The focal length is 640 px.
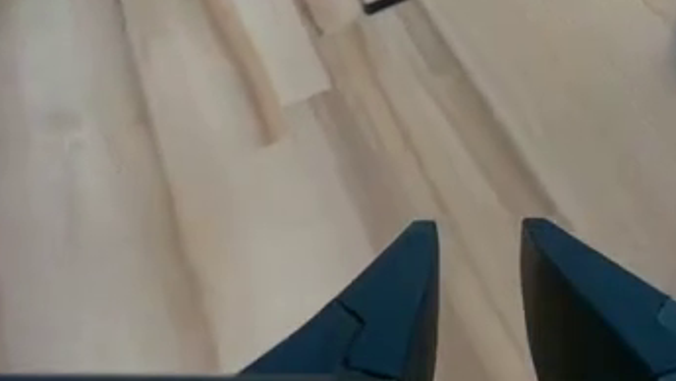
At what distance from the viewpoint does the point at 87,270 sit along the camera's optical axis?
456 mm

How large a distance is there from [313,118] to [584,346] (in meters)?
0.403

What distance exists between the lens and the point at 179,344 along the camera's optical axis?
1.356 feet

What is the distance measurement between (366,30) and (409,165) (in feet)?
0.435

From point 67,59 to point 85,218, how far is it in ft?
0.535

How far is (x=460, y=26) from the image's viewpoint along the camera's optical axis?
291 millimetres

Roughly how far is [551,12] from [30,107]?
0.432 m

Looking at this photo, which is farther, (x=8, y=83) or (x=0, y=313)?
(x=8, y=83)

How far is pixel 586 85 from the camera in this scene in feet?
0.847

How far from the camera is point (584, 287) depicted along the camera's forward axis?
0.078 m

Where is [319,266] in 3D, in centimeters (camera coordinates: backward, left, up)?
(-41.5, 1.0, -4.7)

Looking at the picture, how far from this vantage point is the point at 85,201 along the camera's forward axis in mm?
486

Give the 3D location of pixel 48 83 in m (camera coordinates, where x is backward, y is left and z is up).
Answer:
(-0.555, 0.235, 0.089)

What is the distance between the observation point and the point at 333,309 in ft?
0.241

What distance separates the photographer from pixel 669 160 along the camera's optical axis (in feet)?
0.762

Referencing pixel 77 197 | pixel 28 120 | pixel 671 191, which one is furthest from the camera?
pixel 28 120

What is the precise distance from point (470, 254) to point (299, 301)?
109mm

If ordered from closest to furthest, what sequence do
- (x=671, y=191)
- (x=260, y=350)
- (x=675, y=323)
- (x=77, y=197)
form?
(x=675, y=323)
(x=671, y=191)
(x=260, y=350)
(x=77, y=197)

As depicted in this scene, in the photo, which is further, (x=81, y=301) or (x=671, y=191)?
(x=81, y=301)

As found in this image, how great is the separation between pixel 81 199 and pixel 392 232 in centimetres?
23.0

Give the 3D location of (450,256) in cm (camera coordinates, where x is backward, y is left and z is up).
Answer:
(-39.6, -7.1, -4.1)

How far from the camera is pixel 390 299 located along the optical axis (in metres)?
0.077
